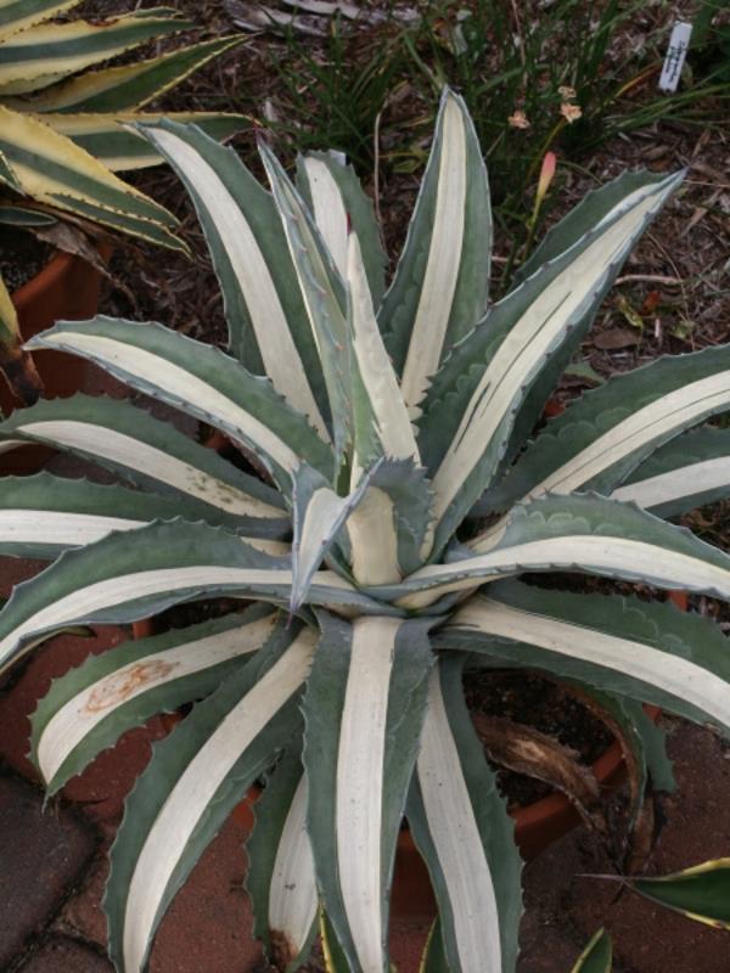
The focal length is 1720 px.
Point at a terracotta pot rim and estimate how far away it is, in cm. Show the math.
Pixel: (522, 811)
Edges: (135, 636), (606, 786)
Apparent size = √((606 − 135)² + (786 − 636)²) = 494 px
Physical size ≈ 32.7 cm
Depth = focal length × physical size / apparent size = 1720 × 32.7 / 494 = 113.9 cm
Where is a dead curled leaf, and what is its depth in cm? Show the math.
Pixel: (542, 763)
Edges: (472, 713), (606, 824)
Apparent size = √((606 − 472)² + (824 − 713)²) = 174 px
Physical size ≈ 11.2 cm
Depth = focal length × physical size / apparent size = 1720 × 11.2 / 174 = 110.7 cm
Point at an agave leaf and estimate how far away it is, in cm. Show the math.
Pixel: (517, 359)
Edges: (437, 549), (670, 176)
Apparent size = √((670 − 437)² + (549 − 176)²) = 440 px
Physical size ≈ 25.9 cm
Depth = focal length × physical size / apparent size = 1720 × 25.9 / 440 = 101.2 cm
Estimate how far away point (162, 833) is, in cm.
102.0
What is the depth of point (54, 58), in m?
1.438
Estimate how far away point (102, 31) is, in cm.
145.5
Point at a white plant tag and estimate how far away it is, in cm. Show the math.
Pixel: (675, 56)
Edges: (666, 90), (684, 23)
Apparent size = √((684 − 666)² + (90 − 23)²) = 69 px
Physical size ≈ 6.3 cm
Depth = focal length × physical size / apparent size = 1720 × 6.3 / 69 = 157.0 cm
